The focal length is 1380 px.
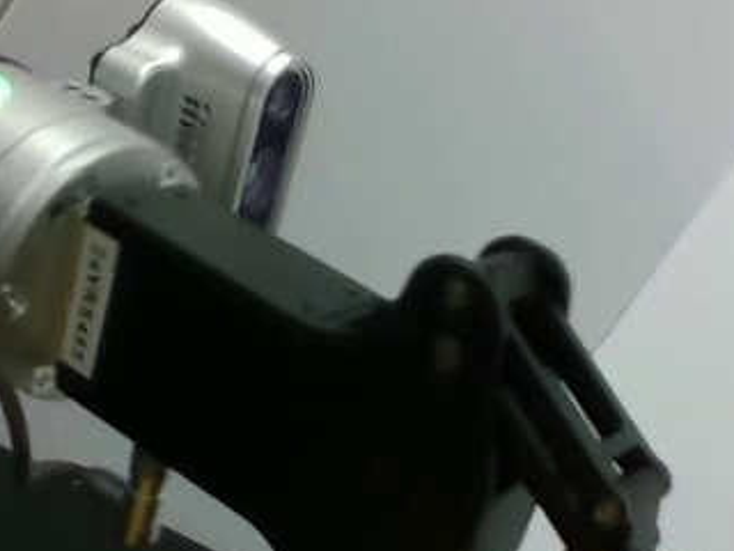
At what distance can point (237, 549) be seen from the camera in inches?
30.51

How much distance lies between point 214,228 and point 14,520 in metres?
0.45

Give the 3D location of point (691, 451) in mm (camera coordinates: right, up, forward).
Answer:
(169, -91, 718)

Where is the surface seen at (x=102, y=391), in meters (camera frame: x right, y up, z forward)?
(-0.048, -0.021, 0.252)

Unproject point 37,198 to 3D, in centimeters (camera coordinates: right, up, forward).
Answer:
(-5.7, 1.3, 24.3)

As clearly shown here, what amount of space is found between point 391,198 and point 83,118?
1.551ft

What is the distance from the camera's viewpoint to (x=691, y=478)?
0.71m

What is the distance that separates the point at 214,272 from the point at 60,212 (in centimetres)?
3.4

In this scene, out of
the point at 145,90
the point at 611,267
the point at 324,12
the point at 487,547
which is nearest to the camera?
the point at 487,547

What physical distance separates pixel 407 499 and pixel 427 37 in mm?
517

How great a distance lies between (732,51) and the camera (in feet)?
2.56

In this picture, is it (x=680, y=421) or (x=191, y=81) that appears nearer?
(x=191, y=81)

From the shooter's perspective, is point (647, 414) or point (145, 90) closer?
point (145, 90)

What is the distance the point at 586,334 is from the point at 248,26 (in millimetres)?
499

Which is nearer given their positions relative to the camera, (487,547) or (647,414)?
(487,547)

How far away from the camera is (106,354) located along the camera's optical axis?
0.816ft

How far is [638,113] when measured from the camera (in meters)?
0.77

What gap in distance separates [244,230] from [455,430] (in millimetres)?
63

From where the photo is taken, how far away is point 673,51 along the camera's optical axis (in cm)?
76.5

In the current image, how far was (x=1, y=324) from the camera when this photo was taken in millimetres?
247

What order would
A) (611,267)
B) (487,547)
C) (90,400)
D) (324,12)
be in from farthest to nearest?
(611,267) → (324,12) → (90,400) → (487,547)

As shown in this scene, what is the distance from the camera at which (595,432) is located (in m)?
0.21

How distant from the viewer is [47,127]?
0.26m
